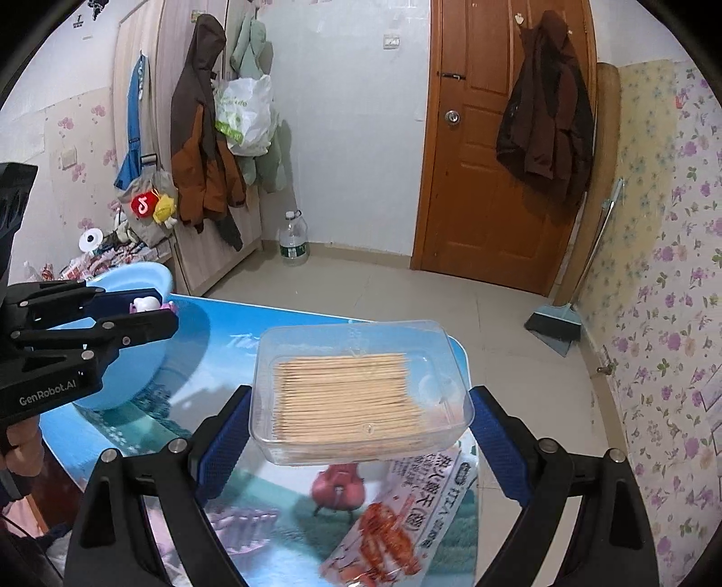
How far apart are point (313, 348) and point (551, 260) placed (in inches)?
66.34

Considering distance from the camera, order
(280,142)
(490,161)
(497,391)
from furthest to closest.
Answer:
(280,142)
(490,161)
(497,391)

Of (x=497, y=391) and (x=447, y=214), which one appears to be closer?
(x=497, y=391)

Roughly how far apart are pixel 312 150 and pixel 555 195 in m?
1.296

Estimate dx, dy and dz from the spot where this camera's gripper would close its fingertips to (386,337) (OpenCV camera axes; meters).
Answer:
(0.011, -0.023, 0.005)

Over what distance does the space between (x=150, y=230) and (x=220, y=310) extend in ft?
2.753

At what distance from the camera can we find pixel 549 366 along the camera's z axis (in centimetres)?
102.1

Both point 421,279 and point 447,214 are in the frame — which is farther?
point 421,279

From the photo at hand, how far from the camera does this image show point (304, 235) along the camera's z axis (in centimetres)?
162.1

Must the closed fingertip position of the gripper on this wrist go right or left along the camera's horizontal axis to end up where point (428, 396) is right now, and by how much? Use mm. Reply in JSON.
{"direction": "right", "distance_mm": 26}

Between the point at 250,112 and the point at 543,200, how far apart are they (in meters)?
1.476

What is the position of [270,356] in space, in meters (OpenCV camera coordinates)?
(-0.044, 0.022, 0.127)

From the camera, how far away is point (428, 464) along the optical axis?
20.9 cm

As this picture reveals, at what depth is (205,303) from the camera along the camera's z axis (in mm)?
405

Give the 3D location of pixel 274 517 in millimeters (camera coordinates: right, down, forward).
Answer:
(-71, 170, 170)

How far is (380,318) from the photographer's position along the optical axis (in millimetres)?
1276

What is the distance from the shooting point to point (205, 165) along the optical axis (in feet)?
2.862

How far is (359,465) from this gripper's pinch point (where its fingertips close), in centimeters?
13.6

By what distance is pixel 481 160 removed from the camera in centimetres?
115.4

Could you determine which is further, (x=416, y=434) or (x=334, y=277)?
(x=334, y=277)

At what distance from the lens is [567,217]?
3.777 feet

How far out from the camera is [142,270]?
319 millimetres

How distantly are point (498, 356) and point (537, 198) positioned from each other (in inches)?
33.85

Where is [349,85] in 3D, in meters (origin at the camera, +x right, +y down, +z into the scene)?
(-0.062, -1.152, 1.075)

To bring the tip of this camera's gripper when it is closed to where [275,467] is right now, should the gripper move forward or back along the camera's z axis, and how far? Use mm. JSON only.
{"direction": "forward", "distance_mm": 81}

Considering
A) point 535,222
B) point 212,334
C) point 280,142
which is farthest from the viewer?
point 280,142

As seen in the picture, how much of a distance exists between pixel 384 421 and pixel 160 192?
46.59 inches
